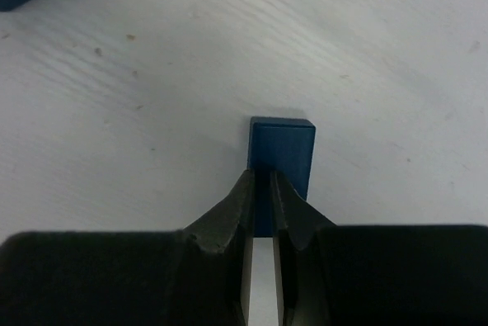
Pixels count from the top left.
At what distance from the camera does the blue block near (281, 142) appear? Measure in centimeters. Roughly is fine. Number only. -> 15
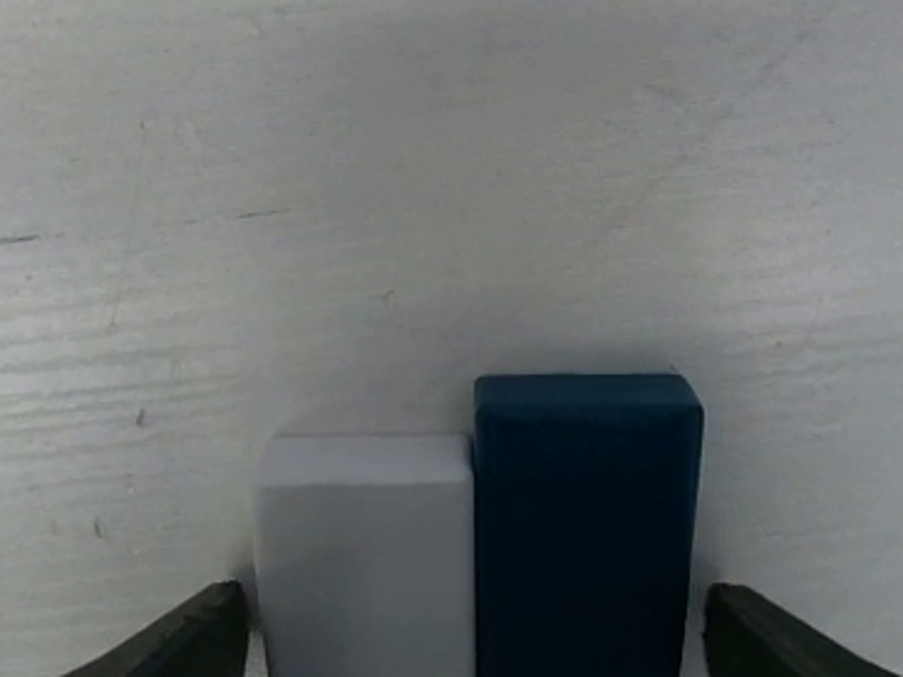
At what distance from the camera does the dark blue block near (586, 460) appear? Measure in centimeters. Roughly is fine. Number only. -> 13
